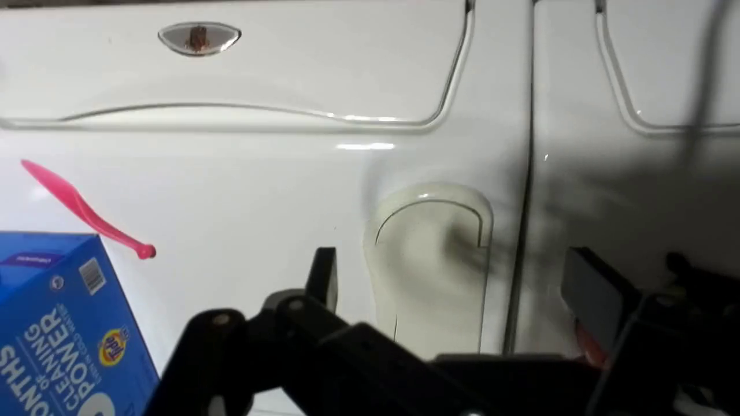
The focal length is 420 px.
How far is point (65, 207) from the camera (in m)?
0.51
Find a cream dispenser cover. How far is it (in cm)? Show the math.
Pixel: (430, 289)
Edge pixels: (367, 264), (486, 275)
Size in pixels = √((486 - 367)² + (275 - 264)²) = 120 px
Physical size ≈ 13.1 cm
Distance = focal length × physical size / size in pixels = 420 × 13.1 / 120 = 45.9 cm
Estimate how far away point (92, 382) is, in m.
0.51
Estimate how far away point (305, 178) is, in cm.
45.0
